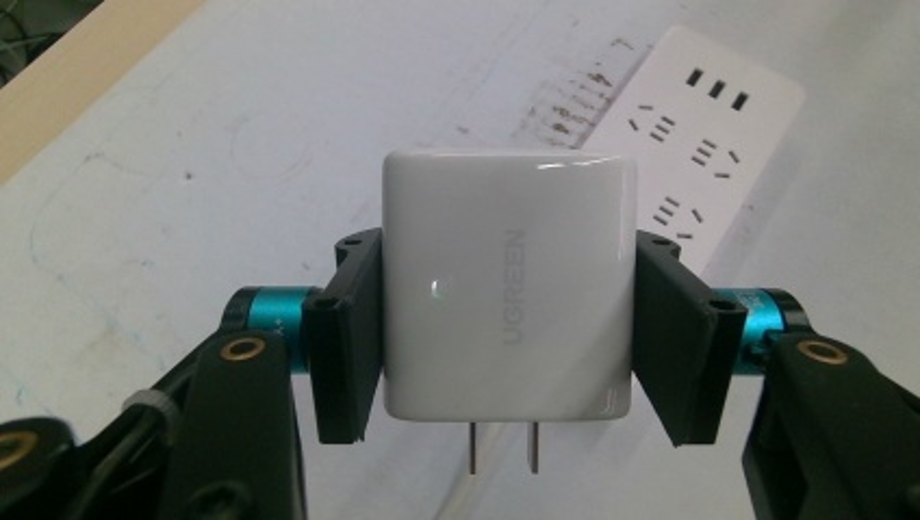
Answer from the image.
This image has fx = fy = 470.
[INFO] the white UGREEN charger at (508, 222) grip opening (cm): 4.9
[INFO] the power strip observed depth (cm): 26.1
